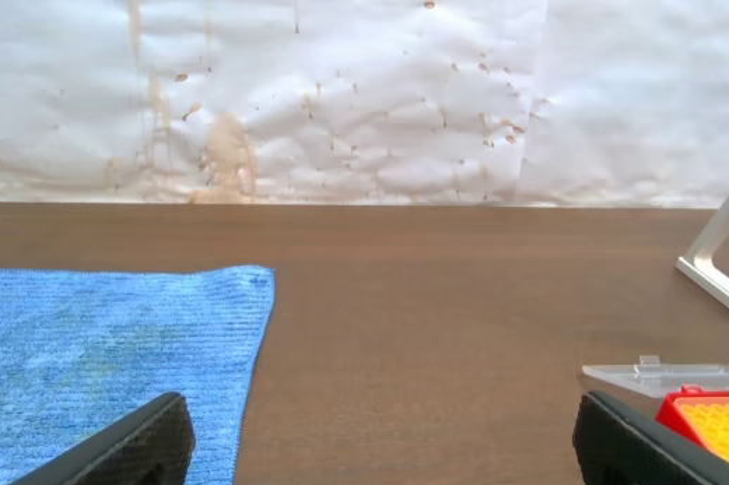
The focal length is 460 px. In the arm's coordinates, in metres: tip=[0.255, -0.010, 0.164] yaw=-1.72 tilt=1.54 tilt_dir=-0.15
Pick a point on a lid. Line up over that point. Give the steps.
Lid: at (662, 376)
Going straight down, the gripper lands: below the picture
Gap right in the picture ~ 0.226 m
Gap up in the picture ~ 0.212 m
Picture right, in the arm's axes = (cos(yaw), sin(yaw)) = (cos(-1.72), sin(-1.72)) = (-0.149, -0.989)
Picture up, in the arm's axes = (-sin(yaw), cos(yaw)) = (0.989, -0.149)
Move = gap right * picture right + gap up * picture up = 0.226 * (-0.149, -0.989) + 0.212 * (0.989, -0.149) = (0.176, -0.255) m
New position = tip + move = (0.255, -0.010) + (0.176, -0.255) = (0.431, -0.265) m
Distance to move = sqrt(0.176**2 + (-0.255)**2) = 0.310 m
Lined up before the move (within 0.02 m)? 0.310 >= 0.02, so no
